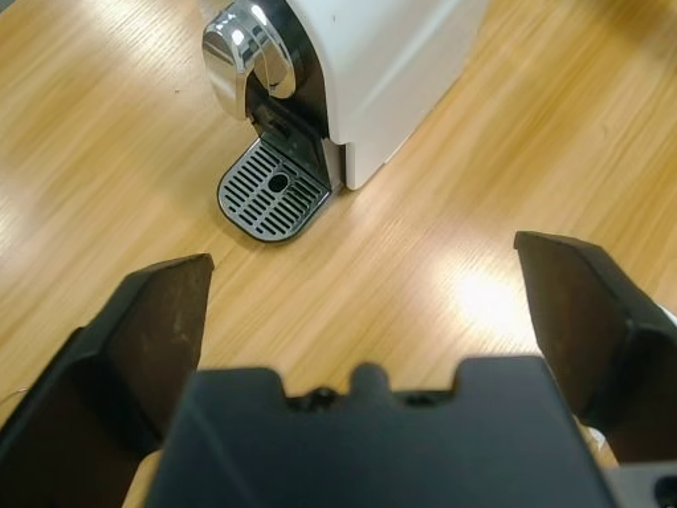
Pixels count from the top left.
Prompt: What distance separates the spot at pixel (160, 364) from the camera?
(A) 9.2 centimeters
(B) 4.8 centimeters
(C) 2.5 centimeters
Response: A

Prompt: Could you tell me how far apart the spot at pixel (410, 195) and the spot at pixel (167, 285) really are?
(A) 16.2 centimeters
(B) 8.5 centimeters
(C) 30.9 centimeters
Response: C

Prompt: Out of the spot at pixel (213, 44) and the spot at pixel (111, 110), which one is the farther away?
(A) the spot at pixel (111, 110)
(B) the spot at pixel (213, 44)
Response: A

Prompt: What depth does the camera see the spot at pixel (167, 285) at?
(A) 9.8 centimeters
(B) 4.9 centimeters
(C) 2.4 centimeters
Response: A

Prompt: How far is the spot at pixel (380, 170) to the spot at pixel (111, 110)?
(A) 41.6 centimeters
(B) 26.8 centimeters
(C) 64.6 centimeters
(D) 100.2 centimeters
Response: B

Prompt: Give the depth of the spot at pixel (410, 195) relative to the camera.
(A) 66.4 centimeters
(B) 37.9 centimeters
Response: B

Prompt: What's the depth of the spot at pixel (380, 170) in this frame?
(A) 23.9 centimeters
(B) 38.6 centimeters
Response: B

